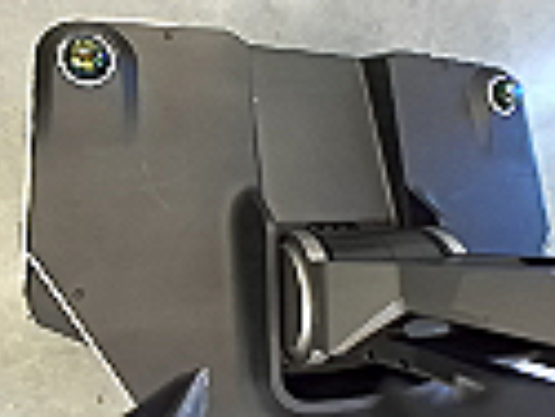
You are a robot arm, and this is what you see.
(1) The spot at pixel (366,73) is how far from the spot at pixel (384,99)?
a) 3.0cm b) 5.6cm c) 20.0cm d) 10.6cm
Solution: b)
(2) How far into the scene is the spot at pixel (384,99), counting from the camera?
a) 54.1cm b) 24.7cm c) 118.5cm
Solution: a)
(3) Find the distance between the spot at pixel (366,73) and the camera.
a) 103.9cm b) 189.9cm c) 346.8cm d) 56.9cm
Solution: d)
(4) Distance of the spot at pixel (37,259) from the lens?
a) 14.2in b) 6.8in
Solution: a)
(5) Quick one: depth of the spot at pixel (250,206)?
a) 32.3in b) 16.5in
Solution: b)
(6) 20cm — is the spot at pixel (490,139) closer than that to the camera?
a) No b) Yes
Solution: a)
